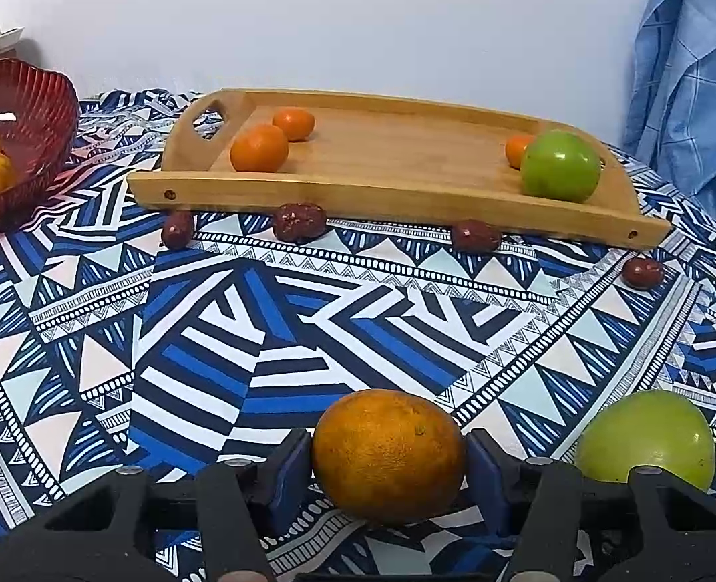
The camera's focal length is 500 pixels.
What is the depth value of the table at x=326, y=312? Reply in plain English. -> The camera sees the table at x=326, y=312 at a depth of 24.7 cm.
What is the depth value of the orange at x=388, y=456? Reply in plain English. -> The camera sees the orange at x=388, y=456 at a depth of 12.8 cm.
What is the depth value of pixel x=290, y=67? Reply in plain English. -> The camera sees pixel x=290, y=67 at a depth of 64.9 cm.
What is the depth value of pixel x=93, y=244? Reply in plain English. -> The camera sees pixel x=93, y=244 at a depth of 28.7 cm.
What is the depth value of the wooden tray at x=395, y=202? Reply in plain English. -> The camera sees the wooden tray at x=395, y=202 at a depth of 30.9 cm.
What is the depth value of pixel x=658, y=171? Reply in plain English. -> The camera sees pixel x=658, y=171 at a depth of 65.6 cm.
